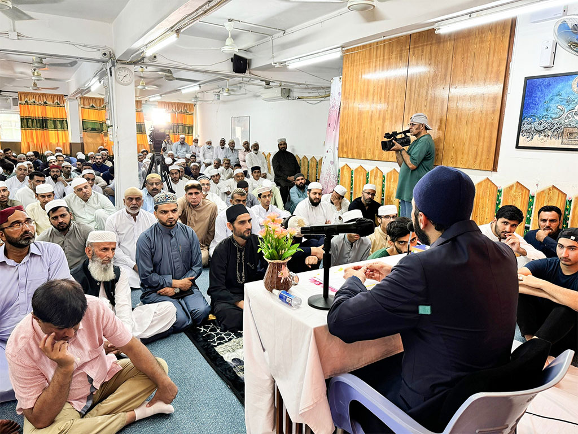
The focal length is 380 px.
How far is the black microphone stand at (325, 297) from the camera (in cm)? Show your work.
Opposite edges: (332, 236), (312, 307)
True span ≈ 34.6 cm
Span in the image = √((332 − 312)² + (307 − 236)²) = 74 px
Depth = focal length × true span / span in the image = 380 × 34.6 / 74 = 177.7 cm
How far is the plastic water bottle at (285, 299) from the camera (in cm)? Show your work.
Opposite edges: (272, 290), (301, 304)
True span ≈ 14.5 cm
Span in the image = √((301 − 272)² + (304 − 290)²) = 32 px
Depth = focal length × true span / span in the image = 380 × 14.5 / 32 = 172.2 cm
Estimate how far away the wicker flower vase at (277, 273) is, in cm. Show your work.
Opposite edges: (278, 260), (278, 290)
True span ≈ 15.1 cm
Span in the image = 290 − 260 = 30 px
Depth = focal length × true span / span in the image = 380 × 15.1 / 30 = 191.3 cm
